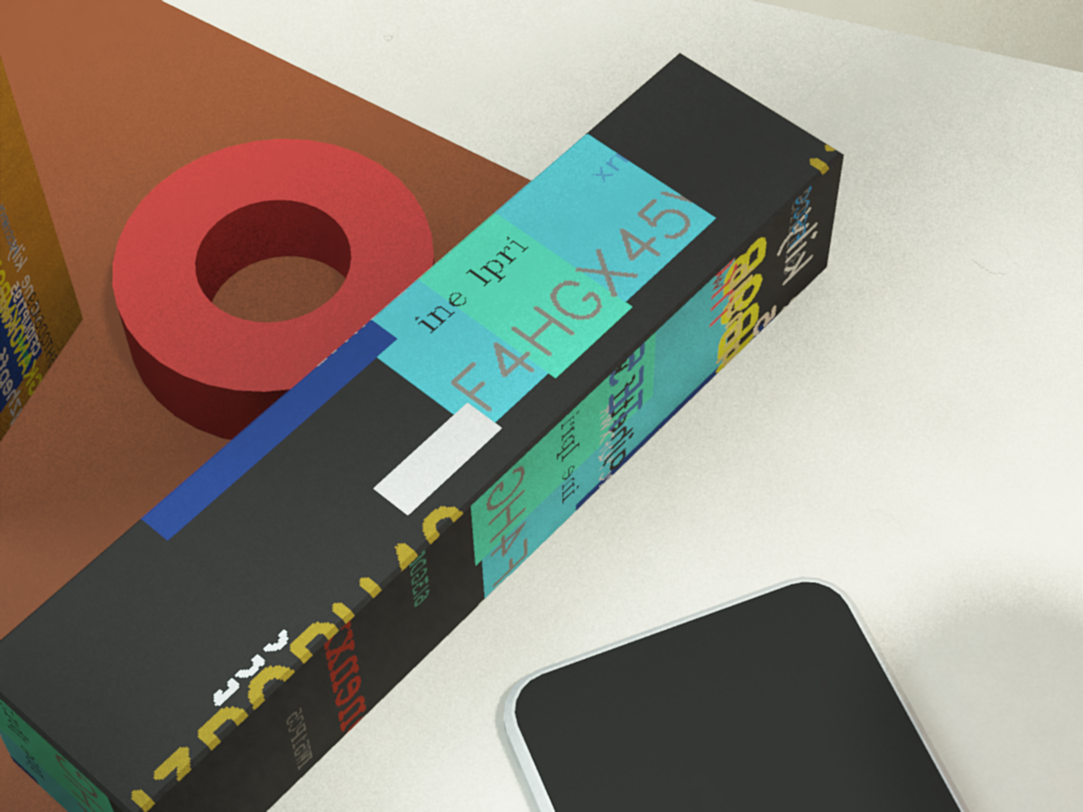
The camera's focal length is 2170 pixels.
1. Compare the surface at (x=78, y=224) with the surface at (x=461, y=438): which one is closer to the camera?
surface at (x=461, y=438)
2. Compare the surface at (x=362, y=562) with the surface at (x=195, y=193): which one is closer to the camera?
surface at (x=362, y=562)
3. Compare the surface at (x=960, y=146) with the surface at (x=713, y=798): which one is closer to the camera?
surface at (x=713, y=798)
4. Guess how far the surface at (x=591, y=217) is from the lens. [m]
0.425
